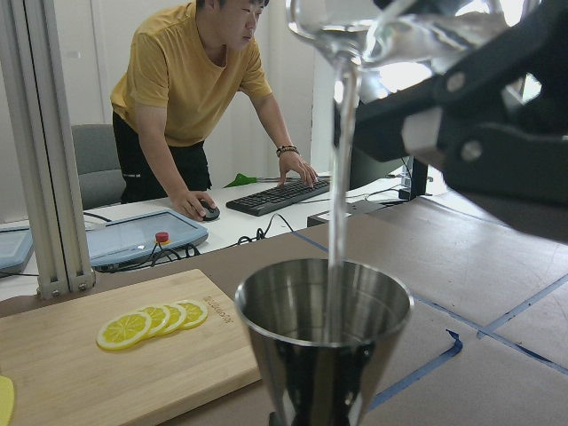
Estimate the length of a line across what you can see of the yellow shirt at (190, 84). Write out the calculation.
True span ~ 44.2 cm
Opposite edges: (146, 21), (217, 123)
Span in the image = sqrt((217 - 146)**2 + (123 - 21)**2) = 124 px
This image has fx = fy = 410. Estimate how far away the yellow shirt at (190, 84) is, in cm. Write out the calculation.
Depth = focal length * true span / span in the image = 410 * 44.2 / 124 = 146.1 cm
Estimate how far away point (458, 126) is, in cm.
9.9
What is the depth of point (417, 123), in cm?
11.0
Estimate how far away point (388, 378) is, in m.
0.43
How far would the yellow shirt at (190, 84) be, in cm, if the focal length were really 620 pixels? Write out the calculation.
Depth = focal length * true span / span in the image = 620 * 44.2 / 124 = 221.0 cm
